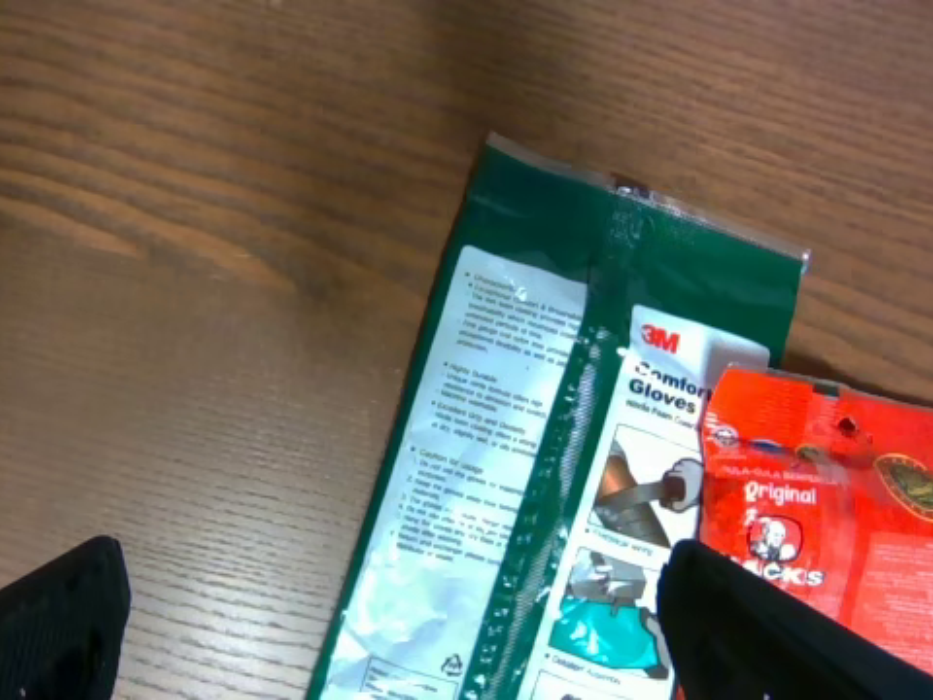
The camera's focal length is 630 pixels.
Query: To bring the red snack packet over to the green pack, does the robot need to move it down or up in the image? Format: JSON
Result: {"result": "up"}
Query: Which direction, right or left, would a robot push the red snack packet to get it to the green pack? Format: JSON
Result: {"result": "left"}
Query: Would the fingertips overshoot the red snack packet if the gripper advanced 20 cm? Format: JSON
Result: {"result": true}
